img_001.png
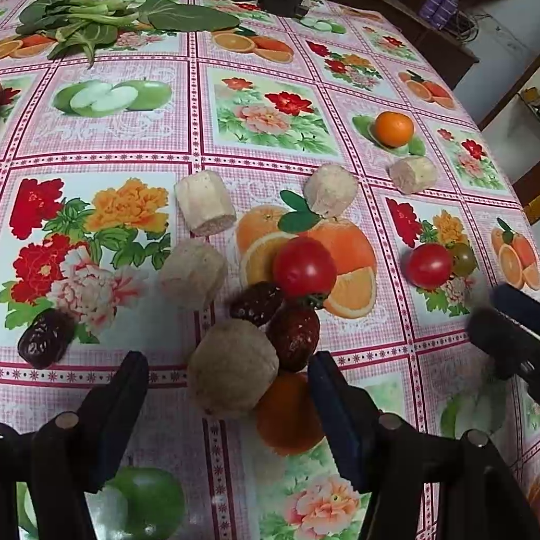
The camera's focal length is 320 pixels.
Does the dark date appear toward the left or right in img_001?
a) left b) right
a

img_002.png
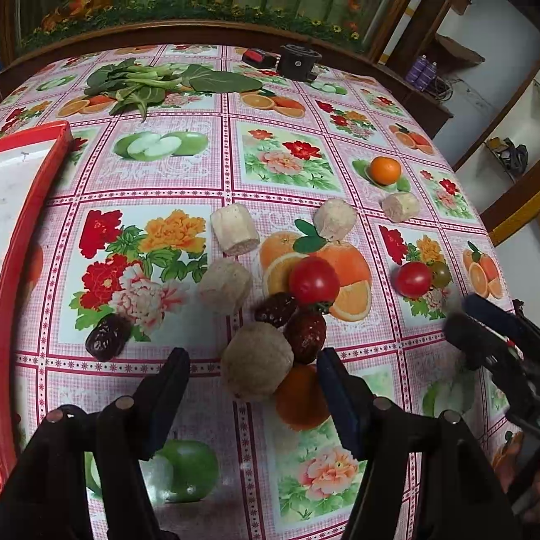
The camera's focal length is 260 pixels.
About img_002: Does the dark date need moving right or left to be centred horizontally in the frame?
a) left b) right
b

